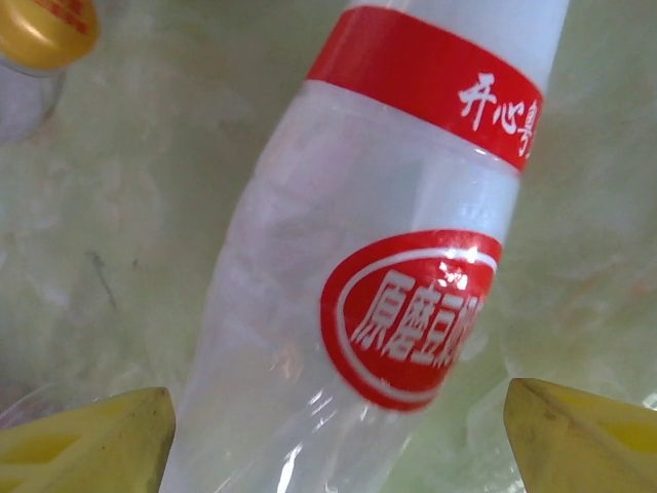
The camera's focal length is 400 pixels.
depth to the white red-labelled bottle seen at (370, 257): 67 mm.
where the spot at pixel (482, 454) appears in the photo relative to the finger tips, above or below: Below.
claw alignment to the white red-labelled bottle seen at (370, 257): Right: 5 mm; up: 43 mm.
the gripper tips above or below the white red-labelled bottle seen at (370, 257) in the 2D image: Below.
